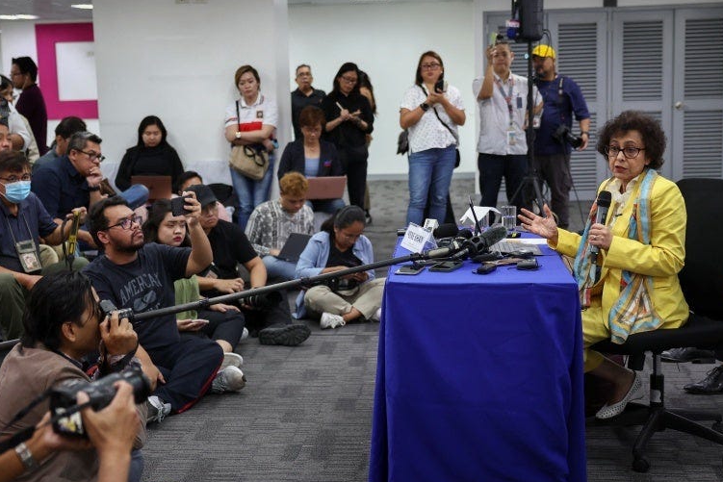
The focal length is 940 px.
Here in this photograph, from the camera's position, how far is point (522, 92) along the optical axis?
7.13 metres

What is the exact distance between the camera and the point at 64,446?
5.29 ft

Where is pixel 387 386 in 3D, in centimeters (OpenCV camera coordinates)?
(8, 45, 295)

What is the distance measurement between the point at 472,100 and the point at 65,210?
922 centimetres

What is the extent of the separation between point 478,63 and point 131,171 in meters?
4.40

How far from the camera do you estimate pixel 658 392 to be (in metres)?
3.46

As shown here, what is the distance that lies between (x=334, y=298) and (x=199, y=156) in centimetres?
323

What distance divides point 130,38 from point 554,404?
657cm

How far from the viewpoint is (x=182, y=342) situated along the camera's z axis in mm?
4264

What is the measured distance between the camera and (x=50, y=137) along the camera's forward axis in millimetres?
16767

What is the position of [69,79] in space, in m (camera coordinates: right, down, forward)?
(-4.87, -2.70, 15.81)

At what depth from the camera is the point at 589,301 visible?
3.32 metres

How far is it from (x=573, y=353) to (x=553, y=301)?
19 centimetres

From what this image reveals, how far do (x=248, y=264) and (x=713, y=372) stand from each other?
258 centimetres

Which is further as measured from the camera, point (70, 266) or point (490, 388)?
point (70, 266)

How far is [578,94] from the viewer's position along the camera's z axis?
24.7 feet

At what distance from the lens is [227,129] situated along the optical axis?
26.3ft

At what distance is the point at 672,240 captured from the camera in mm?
3164

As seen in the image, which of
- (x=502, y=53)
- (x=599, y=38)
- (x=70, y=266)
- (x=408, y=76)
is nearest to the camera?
(x=70, y=266)

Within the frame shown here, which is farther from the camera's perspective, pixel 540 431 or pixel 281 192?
pixel 281 192

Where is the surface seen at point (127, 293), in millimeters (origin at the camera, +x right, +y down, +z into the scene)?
(-945, 214, 3824)

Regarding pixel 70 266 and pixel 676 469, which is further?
pixel 70 266

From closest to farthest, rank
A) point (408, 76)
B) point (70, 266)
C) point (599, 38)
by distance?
point (70, 266), point (599, 38), point (408, 76)
